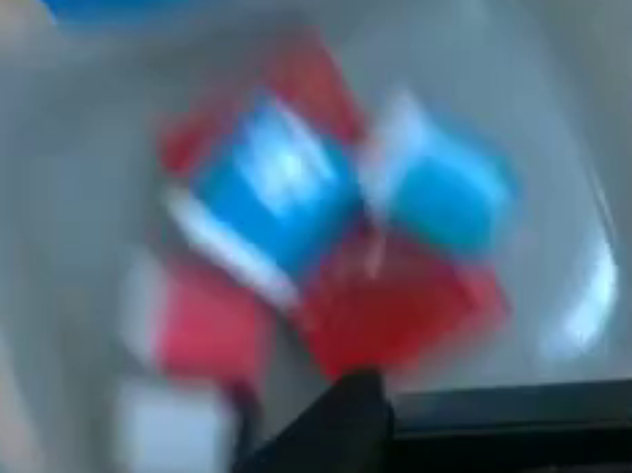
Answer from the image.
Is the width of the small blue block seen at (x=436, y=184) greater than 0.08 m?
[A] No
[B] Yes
A
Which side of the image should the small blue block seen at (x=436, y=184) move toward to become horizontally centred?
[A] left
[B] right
A
